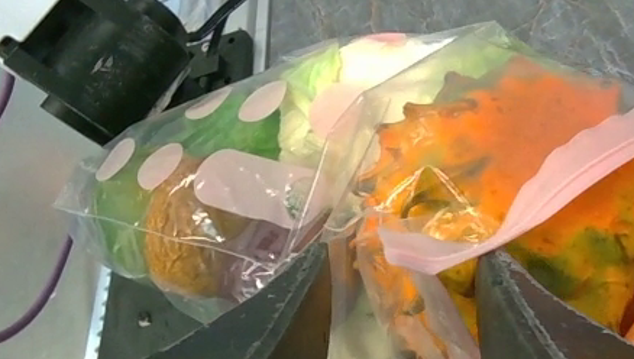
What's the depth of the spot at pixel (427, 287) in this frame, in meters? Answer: 0.144 meters
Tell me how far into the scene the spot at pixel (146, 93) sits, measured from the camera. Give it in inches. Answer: 14.9 inches
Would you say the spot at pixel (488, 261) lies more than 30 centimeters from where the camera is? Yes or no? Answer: no
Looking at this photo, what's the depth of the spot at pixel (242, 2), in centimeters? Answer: 49.9 centimeters
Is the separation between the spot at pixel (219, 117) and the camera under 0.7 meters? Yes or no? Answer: yes
